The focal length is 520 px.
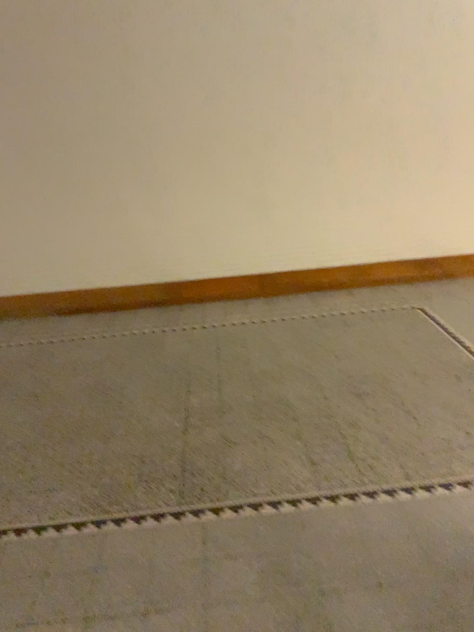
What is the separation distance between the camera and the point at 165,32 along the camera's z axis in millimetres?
4031

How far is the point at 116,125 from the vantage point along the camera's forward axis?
13.9 ft

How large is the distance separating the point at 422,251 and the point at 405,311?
2.51 feet

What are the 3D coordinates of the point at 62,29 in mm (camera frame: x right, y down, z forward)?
(-1327, -2129, 3990)

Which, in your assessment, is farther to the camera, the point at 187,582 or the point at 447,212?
the point at 447,212

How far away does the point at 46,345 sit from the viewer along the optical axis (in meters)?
4.15

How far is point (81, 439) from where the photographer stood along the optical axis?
283 cm

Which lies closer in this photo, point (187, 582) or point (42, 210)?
point (187, 582)

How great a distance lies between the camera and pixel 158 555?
2.01 meters

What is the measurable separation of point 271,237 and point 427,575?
3.22 metres

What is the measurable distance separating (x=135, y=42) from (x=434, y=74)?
7.81 feet

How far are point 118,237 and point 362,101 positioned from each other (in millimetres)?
2331

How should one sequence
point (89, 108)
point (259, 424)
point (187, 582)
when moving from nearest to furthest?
point (187, 582)
point (259, 424)
point (89, 108)

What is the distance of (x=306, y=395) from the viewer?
10.2 ft

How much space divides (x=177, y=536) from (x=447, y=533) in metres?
1.05

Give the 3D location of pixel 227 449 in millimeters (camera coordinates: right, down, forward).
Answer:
(-44, 707, 2639)

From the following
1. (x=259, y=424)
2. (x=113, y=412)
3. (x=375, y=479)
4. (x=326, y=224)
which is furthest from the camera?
(x=326, y=224)

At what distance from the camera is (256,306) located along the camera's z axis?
4.64 meters

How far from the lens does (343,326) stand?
13.4 feet

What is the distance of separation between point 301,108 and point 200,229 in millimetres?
1298

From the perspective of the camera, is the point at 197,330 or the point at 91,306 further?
the point at 91,306

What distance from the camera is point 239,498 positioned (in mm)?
2279

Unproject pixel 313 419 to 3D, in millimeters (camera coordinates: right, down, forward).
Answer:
(422, 601, 2846)
